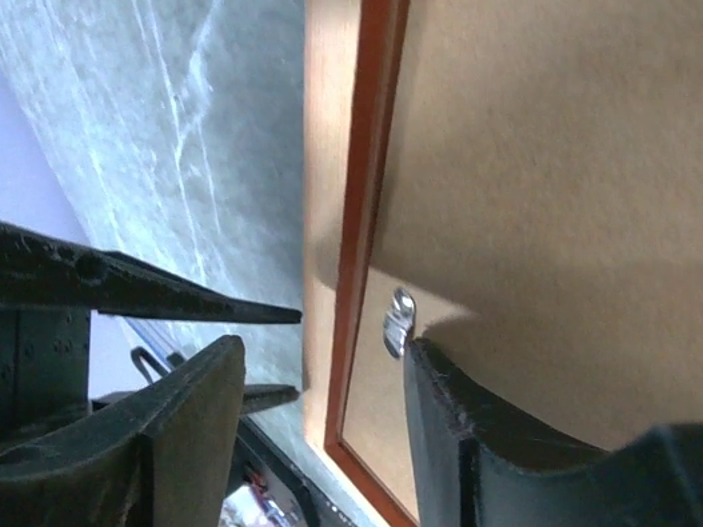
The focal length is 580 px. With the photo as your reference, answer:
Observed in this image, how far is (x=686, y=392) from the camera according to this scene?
0.09 metres

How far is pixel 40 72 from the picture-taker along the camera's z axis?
1.245 feet

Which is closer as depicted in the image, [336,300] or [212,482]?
[212,482]

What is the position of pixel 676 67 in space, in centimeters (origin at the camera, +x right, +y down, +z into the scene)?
(4.1, -2.5, 7.4)

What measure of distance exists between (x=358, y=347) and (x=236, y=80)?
0.09 m

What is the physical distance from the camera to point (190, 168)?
249mm

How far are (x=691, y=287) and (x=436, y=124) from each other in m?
0.05

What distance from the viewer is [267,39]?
154mm

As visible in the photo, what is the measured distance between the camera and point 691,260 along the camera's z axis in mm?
83

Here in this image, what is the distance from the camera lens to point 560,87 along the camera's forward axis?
3.45 inches

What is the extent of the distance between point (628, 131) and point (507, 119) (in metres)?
0.02

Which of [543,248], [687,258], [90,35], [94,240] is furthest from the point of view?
[94,240]

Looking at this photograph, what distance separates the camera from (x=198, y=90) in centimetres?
20.3

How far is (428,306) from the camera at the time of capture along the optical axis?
0.456 feet

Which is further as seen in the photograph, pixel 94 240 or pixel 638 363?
pixel 94 240

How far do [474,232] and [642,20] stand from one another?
0.162ft

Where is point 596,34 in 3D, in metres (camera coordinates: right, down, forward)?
(0.034, -0.032, 0.080)

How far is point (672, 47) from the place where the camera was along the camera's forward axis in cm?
7.3

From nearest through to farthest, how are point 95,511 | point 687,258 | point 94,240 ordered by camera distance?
point 95,511 < point 687,258 < point 94,240

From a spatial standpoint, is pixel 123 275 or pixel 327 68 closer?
pixel 327 68

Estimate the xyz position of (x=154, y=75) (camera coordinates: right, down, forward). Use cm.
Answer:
(-7.8, -7.4, 22.9)

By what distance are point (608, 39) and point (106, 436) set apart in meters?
0.09

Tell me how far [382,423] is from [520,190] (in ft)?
0.38
